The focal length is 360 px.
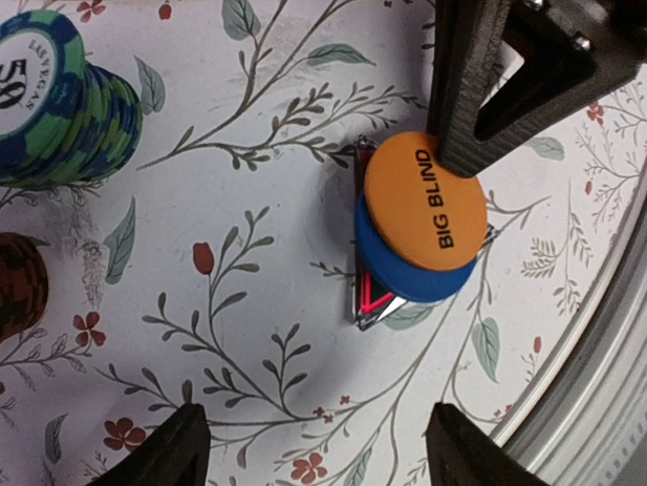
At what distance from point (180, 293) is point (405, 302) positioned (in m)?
0.082

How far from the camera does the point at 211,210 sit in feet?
0.393

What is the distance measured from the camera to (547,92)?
9.6cm

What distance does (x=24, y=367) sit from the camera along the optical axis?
4.14 inches

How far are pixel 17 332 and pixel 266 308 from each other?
94 mm

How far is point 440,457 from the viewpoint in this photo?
3.20 inches

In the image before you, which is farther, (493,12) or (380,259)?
(380,259)

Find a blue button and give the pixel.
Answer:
(404,276)

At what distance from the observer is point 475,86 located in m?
0.096

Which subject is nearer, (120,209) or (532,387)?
(120,209)

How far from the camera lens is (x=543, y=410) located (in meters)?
0.165

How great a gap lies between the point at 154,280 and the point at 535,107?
14.3cm

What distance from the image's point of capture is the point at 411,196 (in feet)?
0.371

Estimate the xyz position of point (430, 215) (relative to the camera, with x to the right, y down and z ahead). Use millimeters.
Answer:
(35, -9, 113)

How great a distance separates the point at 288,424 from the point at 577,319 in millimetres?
154

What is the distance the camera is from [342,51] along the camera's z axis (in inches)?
5.00

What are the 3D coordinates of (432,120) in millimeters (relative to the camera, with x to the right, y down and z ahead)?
(39, -44, 119)

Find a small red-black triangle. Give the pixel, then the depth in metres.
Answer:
(374, 301), 0.126 metres

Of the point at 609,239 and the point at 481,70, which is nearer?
the point at 481,70
